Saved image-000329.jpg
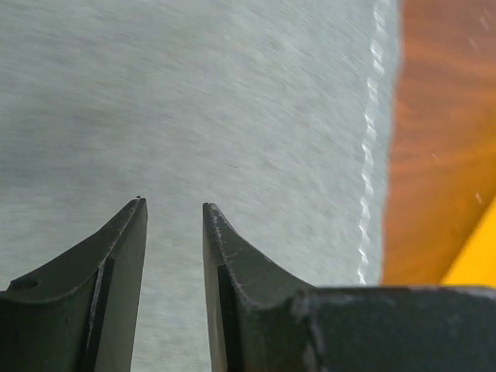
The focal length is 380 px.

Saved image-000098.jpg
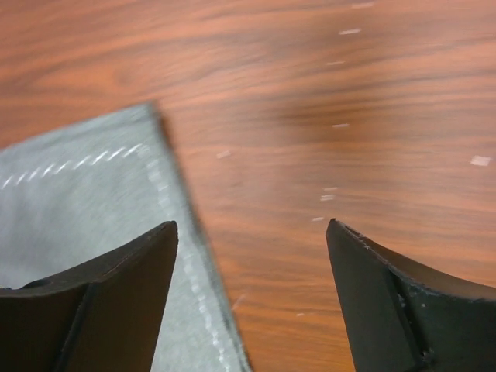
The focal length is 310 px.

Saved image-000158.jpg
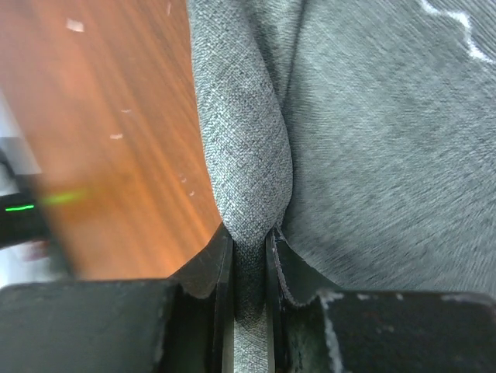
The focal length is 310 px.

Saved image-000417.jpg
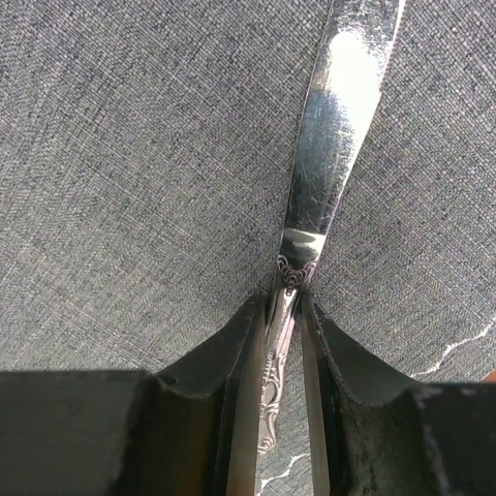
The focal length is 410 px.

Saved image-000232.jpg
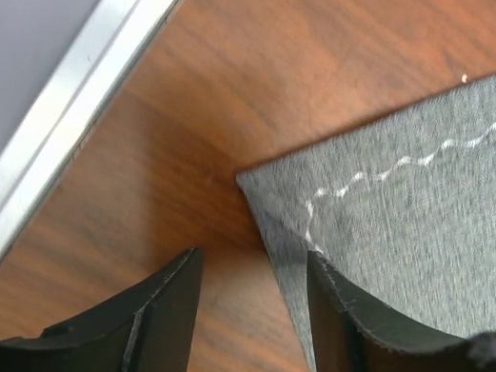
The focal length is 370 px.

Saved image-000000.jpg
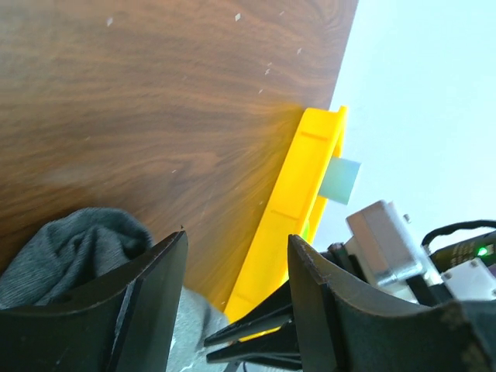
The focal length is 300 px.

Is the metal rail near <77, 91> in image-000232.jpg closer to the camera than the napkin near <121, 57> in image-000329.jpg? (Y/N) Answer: Y
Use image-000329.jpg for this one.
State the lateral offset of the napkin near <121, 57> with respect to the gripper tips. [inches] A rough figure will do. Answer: left by 1 inch
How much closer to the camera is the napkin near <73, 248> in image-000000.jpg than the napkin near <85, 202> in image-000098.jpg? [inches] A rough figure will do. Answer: 6 inches
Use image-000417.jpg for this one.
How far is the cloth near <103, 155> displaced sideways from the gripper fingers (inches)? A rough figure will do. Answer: left by 2 inches
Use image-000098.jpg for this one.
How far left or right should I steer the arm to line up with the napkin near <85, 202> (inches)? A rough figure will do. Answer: left by 6 inches
